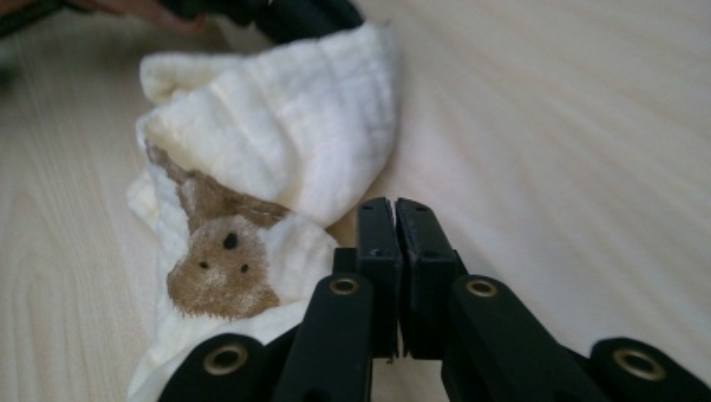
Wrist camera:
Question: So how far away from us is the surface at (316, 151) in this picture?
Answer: 12.1 cm

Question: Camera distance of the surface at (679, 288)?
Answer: 11.4 cm

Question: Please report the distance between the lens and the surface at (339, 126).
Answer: 12.4 cm

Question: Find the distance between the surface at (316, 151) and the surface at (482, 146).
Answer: 7.1 cm

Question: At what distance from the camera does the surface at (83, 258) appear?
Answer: 15.5 cm

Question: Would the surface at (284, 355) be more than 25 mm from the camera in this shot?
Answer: yes

